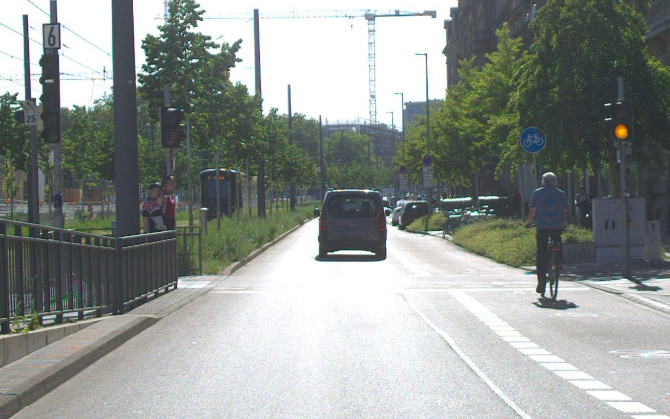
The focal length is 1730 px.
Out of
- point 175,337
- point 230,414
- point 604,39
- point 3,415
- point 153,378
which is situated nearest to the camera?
point 3,415

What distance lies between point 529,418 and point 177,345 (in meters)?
6.44

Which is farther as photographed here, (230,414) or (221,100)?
(221,100)

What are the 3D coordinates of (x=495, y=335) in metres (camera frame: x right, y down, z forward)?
(1.71, 1.34, 18.45)

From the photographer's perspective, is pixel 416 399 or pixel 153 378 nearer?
pixel 416 399

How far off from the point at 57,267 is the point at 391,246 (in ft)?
93.4

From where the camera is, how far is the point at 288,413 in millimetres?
11936

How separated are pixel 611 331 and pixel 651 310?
369 centimetres

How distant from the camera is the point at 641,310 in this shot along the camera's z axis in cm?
2215

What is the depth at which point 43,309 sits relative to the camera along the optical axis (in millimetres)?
15830

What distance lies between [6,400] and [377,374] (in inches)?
149

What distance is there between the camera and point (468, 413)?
11960 millimetres

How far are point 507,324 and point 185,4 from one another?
73.7 feet

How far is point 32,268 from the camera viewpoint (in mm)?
15373

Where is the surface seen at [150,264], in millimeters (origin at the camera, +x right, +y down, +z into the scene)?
(-2465, 730, 23146)

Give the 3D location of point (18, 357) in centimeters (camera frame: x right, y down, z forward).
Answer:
(-254, 118, 1395)

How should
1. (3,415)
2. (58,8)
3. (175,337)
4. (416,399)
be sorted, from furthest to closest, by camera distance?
(58,8) → (175,337) → (416,399) → (3,415)

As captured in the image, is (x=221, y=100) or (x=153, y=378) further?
(x=221, y=100)

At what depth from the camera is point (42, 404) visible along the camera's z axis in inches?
481

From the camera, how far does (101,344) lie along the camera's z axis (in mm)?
16104

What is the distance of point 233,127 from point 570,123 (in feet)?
46.0

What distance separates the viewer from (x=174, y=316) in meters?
21.0

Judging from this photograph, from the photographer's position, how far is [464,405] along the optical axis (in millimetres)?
12558
